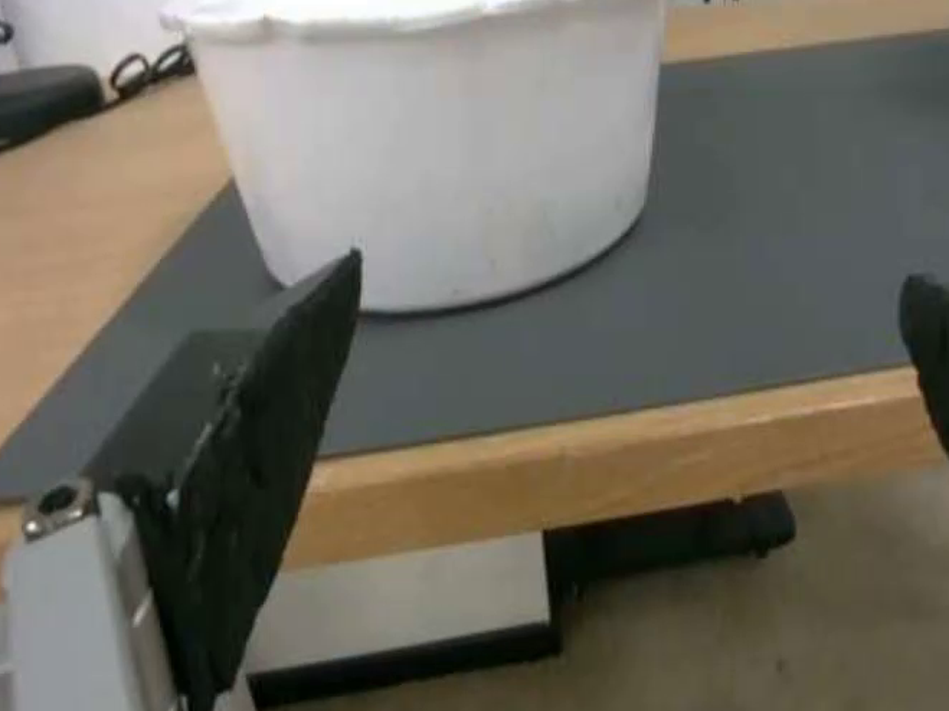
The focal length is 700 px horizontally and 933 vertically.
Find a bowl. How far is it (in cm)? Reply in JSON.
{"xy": [439, 112], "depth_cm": 25.6}
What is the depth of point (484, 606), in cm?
111.2
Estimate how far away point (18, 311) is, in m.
0.342
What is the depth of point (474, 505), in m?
0.244
